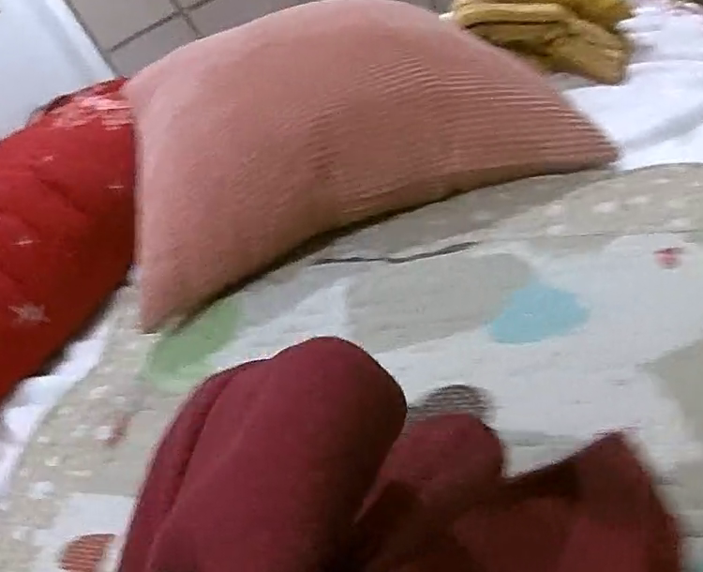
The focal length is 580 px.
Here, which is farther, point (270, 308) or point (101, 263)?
point (101, 263)

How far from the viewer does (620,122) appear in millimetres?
504

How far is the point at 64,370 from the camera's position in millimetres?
490

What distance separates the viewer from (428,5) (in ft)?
5.80

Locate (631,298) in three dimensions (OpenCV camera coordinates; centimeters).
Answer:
(16.5, -0.2, 31.3)

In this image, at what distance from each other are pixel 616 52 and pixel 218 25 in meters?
1.69

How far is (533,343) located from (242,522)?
0.813 ft

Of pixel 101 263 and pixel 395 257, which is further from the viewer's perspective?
pixel 101 263

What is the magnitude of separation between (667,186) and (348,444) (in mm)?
398

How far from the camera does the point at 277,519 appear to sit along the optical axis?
94mm

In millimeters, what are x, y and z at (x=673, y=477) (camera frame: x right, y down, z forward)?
(145, 71, 216)

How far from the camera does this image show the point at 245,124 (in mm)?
435

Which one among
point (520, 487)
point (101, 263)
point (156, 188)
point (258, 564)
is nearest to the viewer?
point (258, 564)

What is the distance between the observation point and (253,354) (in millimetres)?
394

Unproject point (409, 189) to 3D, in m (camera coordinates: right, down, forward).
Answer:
(0.046, -0.076, 0.450)

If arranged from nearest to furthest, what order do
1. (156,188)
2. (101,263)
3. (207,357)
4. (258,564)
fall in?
(258,564) < (207,357) < (156,188) < (101,263)

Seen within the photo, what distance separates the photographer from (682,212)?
36.6 cm

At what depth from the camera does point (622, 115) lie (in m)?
0.51

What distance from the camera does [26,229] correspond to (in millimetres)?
529

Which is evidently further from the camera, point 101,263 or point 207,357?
point 101,263

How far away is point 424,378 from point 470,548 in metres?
0.13

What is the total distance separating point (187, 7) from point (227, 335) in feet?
6.29

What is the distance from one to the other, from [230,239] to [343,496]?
34.0 cm
